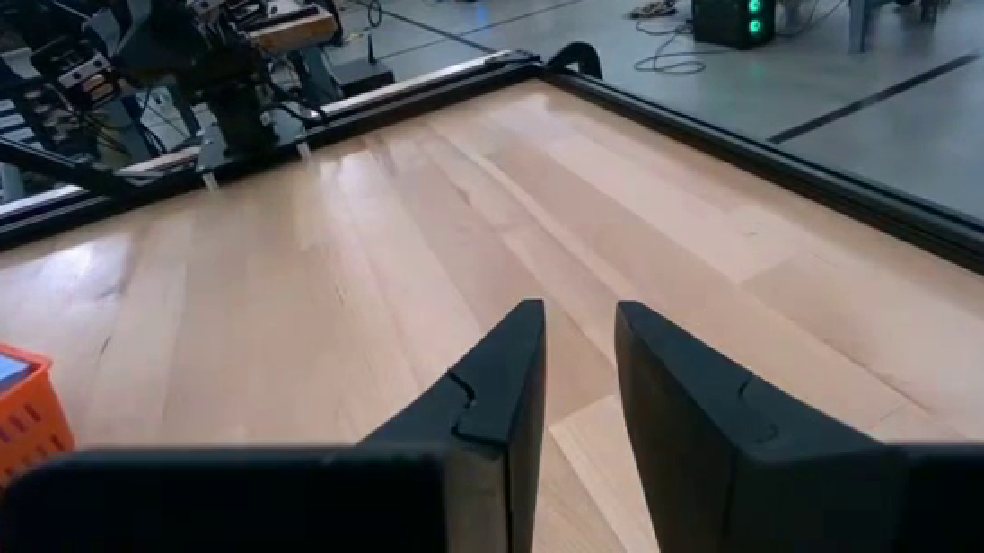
up or down in the picture so the gripper points at the orange basket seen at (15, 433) down
Forward distance along the gripper's axis, fingertips to the orange basket? (in cm) No need to be exact. 14 centimetres
